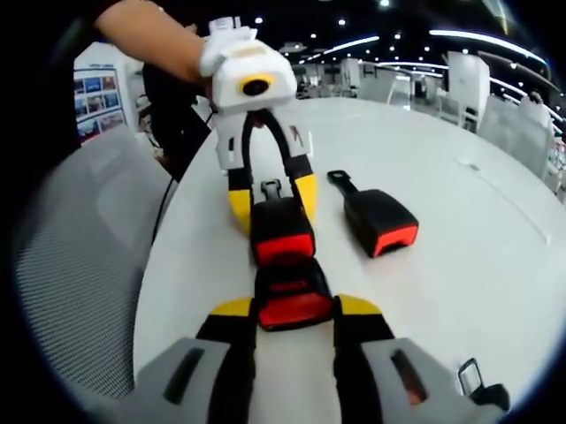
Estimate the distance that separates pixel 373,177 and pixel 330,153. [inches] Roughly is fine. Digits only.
5
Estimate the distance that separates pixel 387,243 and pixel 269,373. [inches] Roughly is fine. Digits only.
5
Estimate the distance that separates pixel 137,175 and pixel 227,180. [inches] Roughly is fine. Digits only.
7
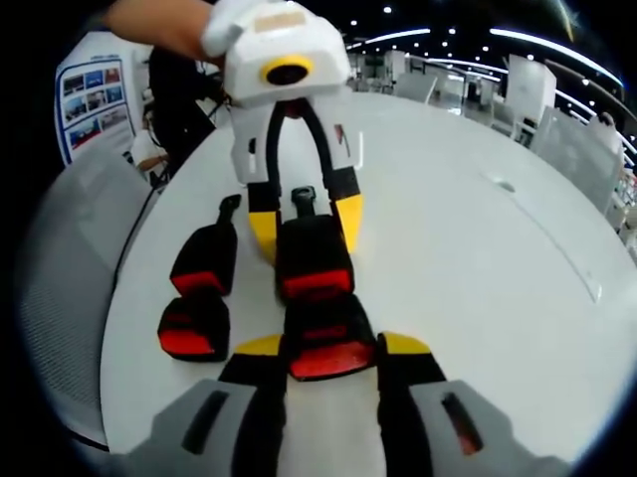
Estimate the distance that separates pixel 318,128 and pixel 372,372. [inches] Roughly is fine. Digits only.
7
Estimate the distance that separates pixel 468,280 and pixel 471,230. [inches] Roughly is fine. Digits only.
3
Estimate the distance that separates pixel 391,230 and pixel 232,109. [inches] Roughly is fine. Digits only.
7
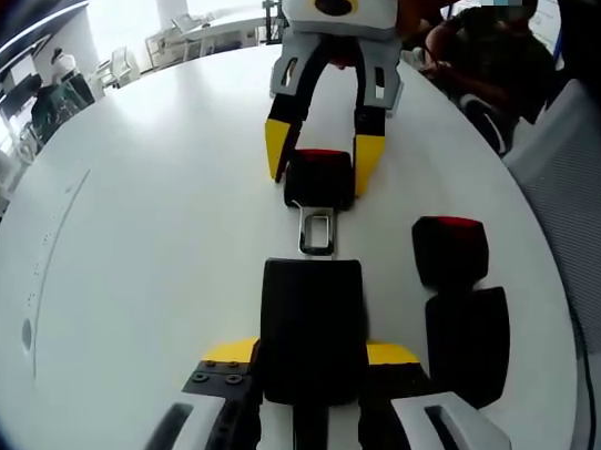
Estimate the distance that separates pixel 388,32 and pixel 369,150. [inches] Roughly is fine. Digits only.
4
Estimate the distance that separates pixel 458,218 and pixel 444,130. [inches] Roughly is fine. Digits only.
7
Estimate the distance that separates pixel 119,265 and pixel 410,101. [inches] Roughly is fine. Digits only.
15
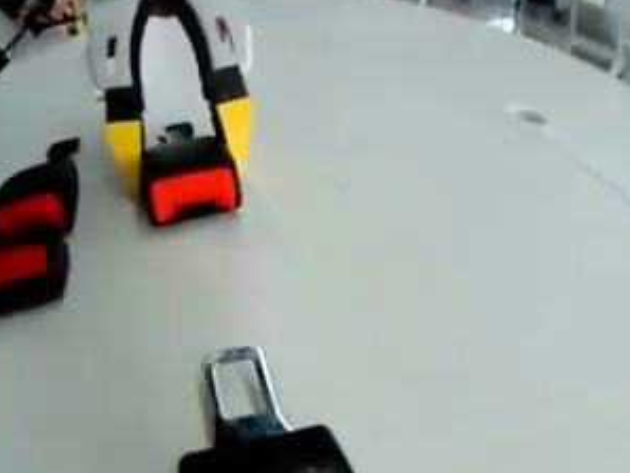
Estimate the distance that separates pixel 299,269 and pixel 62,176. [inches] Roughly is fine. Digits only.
6
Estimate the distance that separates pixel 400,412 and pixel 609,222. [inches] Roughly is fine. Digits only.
9
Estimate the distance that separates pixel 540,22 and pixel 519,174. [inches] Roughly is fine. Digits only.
223
